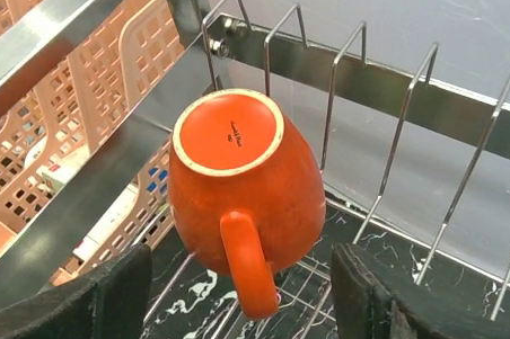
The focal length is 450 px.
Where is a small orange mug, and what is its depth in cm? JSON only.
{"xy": [246, 193], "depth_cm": 14.6}
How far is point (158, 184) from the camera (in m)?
0.524
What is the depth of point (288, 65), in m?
0.216
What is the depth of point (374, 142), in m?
0.488
